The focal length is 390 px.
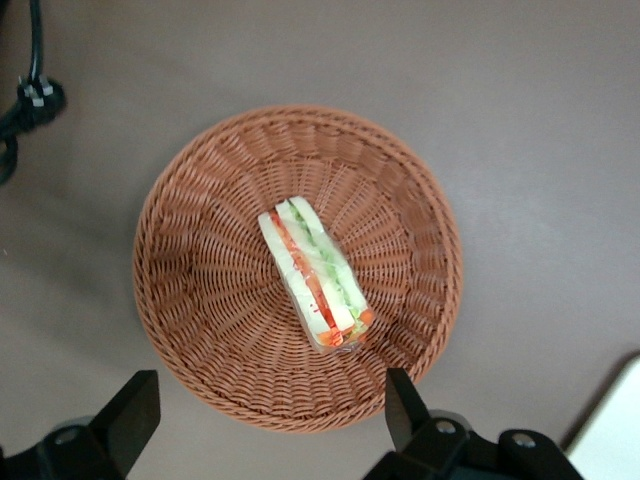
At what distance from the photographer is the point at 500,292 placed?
1.295ft

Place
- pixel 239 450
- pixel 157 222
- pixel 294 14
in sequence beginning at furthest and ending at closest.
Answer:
pixel 239 450 > pixel 294 14 > pixel 157 222

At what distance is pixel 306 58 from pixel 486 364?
14.15 inches

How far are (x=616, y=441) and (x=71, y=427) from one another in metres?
0.505

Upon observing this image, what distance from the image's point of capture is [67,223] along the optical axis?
39.8 centimetres

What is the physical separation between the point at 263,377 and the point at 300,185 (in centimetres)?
19.4

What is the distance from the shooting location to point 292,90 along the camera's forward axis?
1.237 feet

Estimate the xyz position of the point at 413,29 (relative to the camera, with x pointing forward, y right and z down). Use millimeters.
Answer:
(368, 87, -206)

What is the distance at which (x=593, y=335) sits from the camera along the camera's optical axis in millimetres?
397

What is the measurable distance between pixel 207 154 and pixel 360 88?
160 mm

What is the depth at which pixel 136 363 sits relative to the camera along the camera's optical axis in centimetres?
41.3

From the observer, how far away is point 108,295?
0.405 metres

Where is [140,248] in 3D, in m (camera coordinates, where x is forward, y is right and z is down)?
(0.344, -0.162, 0.003)

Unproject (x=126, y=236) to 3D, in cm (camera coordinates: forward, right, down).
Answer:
(39.7, -20.2, -0.9)

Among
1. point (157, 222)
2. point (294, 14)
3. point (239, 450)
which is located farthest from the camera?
point (239, 450)

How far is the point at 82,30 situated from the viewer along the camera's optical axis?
14.78 inches

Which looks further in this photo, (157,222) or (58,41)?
(58,41)

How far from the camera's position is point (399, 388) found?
5.06 inches

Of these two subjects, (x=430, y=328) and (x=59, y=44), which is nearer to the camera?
(x=430, y=328)

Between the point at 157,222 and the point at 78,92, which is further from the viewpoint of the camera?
the point at 78,92

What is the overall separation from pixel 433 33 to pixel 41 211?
0.430 metres

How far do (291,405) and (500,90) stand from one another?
0.363 m

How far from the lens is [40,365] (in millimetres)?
416
